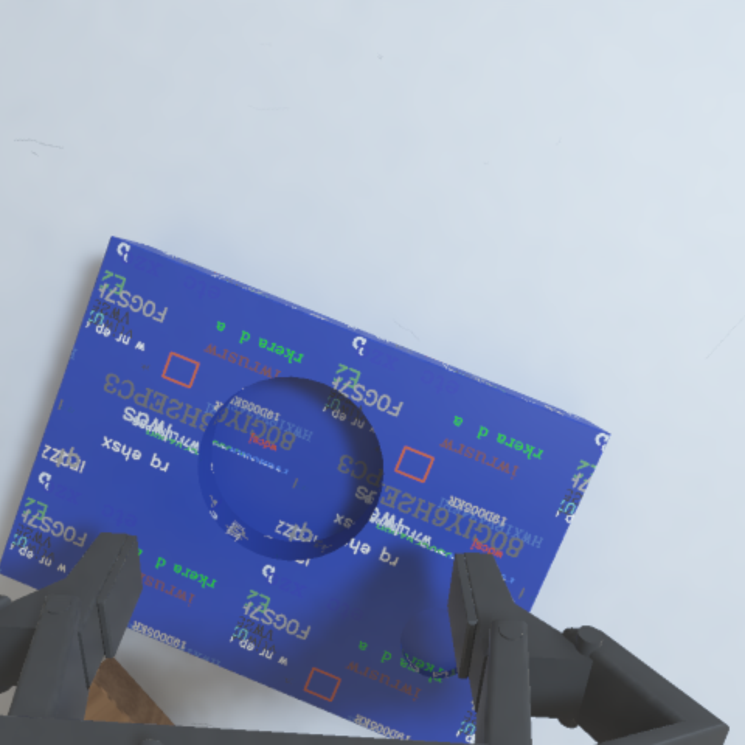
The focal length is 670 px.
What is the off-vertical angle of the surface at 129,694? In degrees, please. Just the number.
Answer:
0
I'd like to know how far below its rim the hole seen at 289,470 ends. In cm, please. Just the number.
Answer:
1.4
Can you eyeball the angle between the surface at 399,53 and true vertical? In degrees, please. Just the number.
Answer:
90
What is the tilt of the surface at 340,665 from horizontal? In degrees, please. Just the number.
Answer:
0
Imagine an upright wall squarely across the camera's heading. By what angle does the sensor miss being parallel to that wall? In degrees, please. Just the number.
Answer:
84
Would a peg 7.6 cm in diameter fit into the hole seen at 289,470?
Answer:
No.
